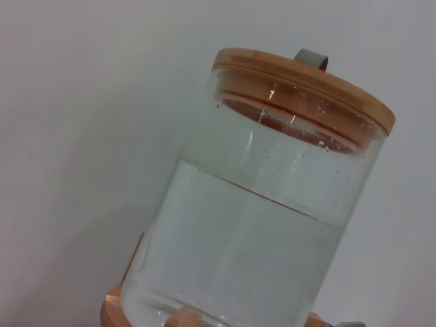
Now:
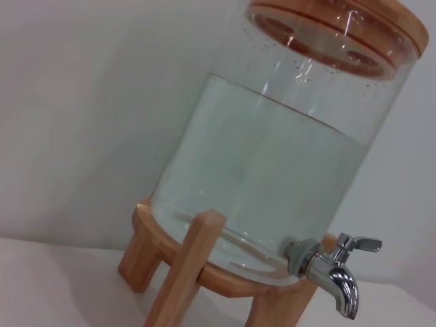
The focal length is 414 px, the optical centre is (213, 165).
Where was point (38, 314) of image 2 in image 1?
out of view
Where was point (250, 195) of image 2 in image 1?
[225, 285]
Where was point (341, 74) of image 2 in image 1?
[310, 159]
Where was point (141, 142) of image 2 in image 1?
[114, 218]
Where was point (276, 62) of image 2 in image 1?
[245, 149]
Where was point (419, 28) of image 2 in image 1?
[384, 111]
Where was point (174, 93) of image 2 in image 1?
[147, 167]
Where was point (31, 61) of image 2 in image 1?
out of view
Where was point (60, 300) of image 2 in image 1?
out of view
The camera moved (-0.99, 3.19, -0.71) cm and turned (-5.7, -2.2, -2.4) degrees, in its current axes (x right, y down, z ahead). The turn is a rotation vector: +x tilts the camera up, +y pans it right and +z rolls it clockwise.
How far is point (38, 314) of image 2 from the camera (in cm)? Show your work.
In image 1: out of view, so can't triangulate
Depth ~ 32.2 cm
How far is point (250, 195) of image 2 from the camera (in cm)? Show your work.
In image 1: (225, 285)
Lens distortion: small
With the camera's turn undone = (225, 285) rotated by (5.7, 2.2, 2.4) degrees = (236, 242)
Parallax in y = 242 - 195 = 47 px
Pixels from centre = 242 - 165 = 77 px
Depth = (focal length * move down - pixels from centre * move ahead) / parallax = (414 * 3.19 - 77 * (-0.71)) / 47 = (1320.66 - (-54.67)) / 47 = 1375.33 / 47 = 29.3 cm
